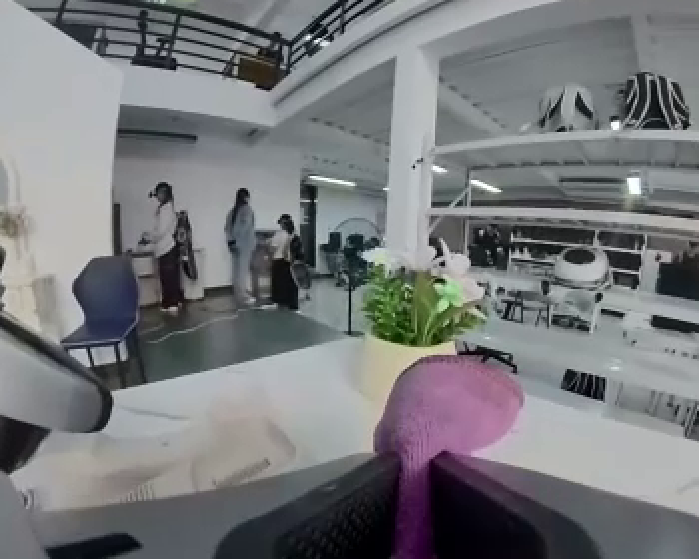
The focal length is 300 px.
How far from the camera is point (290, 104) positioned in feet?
11.141

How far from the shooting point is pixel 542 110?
1421mm

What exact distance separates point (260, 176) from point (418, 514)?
5393mm

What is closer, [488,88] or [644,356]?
[644,356]

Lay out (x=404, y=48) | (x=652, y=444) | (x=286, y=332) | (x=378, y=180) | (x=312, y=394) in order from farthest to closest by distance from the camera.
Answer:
(x=378, y=180)
(x=286, y=332)
(x=404, y=48)
(x=312, y=394)
(x=652, y=444)

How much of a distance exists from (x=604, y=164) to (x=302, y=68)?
3024 millimetres

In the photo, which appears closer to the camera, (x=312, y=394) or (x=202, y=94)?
(x=312, y=394)

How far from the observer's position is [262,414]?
31.9cm

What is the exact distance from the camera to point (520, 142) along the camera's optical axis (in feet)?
4.707

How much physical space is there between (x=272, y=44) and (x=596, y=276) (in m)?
4.891

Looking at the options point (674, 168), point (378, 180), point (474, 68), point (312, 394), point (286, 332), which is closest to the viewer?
point (312, 394)

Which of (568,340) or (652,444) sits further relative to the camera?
(568,340)

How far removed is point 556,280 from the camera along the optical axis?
4.452 ft

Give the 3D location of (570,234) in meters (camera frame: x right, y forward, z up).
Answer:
(4.188, 4.797, 0.959)

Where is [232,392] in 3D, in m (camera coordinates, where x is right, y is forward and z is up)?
(-0.154, 0.373, -0.141)

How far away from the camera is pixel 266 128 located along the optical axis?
3937 mm

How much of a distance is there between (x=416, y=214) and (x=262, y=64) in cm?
347.1

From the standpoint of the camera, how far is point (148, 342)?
2717 millimetres

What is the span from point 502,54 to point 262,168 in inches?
155.34

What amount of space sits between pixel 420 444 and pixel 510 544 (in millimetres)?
43

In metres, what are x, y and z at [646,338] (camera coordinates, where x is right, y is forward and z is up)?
(1.850, 1.302, -0.351)

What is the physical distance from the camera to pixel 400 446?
94mm

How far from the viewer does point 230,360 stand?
96.22 inches
